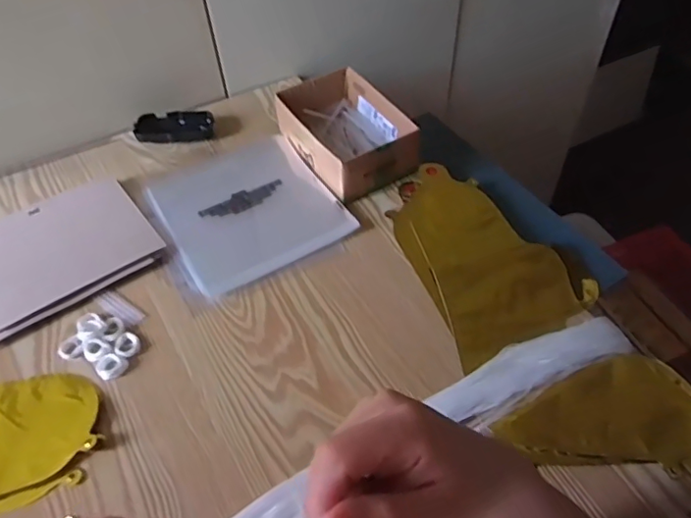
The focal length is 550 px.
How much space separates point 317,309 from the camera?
24.70 inches

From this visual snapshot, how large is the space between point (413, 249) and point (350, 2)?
1.571ft

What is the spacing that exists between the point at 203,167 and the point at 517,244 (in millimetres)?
440

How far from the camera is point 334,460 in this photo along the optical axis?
20.9 cm

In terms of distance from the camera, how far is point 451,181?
74.9 centimetres

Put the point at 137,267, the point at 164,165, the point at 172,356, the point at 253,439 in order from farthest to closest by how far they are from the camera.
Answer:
the point at 164,165, the point at 137,267, the point at 172,356, the point at 253,439

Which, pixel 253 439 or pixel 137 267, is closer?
pixel 253 439

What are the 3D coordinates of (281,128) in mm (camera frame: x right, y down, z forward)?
(-93, -191, 806)

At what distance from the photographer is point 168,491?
503 mm

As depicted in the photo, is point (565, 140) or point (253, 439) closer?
point (253, 439)

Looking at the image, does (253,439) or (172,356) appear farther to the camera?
(172,356)

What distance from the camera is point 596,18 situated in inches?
55.60

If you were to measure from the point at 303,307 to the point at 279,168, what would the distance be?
23.7 centimetres

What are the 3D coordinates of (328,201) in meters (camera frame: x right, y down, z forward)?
(-0.022, -0.076, 0.729)

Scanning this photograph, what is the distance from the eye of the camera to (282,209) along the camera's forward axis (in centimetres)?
72.5

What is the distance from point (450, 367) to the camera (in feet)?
1.888

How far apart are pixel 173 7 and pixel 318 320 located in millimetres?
504

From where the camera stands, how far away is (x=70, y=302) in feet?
2.102

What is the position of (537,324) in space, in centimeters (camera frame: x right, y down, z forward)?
(21.6, 7.3, 60.8)

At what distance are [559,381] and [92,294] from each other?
52.4 cm

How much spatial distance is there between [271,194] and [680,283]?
0.854 meters

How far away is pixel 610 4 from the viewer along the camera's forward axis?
1.377 m

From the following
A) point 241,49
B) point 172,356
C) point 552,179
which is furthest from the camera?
point 552,179
